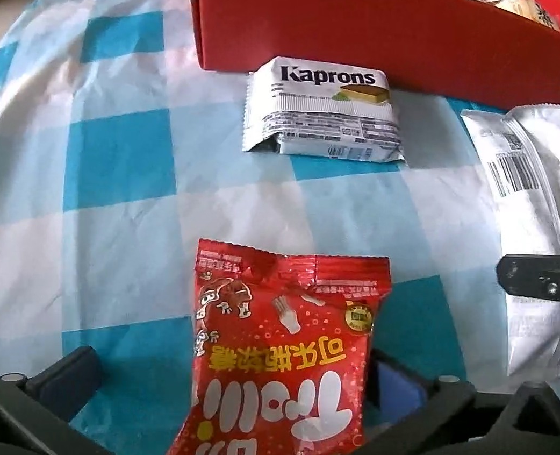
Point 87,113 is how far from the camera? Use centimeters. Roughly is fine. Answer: 19 centimeters
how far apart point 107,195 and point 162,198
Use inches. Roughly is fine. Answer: 1 inch
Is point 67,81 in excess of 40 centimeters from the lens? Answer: no
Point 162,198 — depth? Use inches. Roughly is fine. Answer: 7 inches
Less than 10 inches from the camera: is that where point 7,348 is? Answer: yes
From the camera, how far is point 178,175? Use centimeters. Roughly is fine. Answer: 18 centimeters
